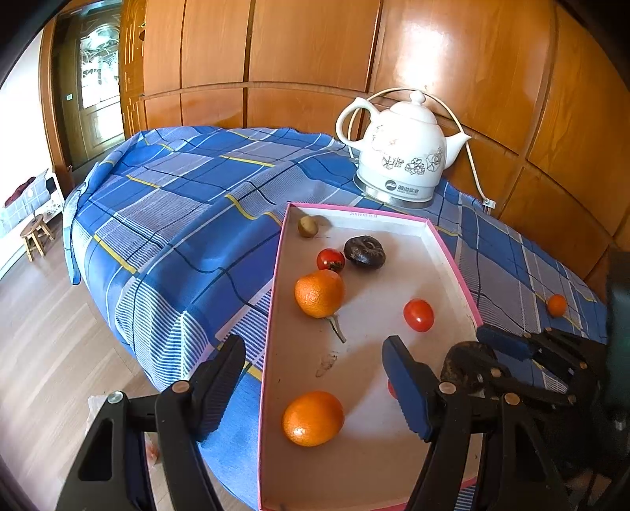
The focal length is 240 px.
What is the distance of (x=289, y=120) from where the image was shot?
58.6cm

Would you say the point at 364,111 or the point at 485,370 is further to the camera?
the point at 364,111

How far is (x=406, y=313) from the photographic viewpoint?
0.660ft

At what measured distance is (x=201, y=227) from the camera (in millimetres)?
260

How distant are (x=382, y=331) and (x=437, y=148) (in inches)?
11.75

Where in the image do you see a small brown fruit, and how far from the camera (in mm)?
[307, 227], 269 mm

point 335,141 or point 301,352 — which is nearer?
point 301,352

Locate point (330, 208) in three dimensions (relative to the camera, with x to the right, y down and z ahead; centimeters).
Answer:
(2.1, -8.1, 28.9)

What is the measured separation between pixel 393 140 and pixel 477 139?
26.4cm

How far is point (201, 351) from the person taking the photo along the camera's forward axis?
0.547 ft

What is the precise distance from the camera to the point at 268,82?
52.2 centimetres

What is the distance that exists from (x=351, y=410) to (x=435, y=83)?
590 mm

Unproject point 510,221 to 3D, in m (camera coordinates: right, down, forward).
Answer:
(0.481, -0.129, 0.433)

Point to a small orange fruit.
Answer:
[556, 305]

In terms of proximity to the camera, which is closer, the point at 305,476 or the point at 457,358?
the point at 305,476

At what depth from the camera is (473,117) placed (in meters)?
0.35

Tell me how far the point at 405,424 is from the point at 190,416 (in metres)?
0.15

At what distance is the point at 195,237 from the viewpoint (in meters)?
0.25

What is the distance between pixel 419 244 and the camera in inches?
11.73

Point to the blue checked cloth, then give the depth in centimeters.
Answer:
(189, 204), 32.3 centimeters
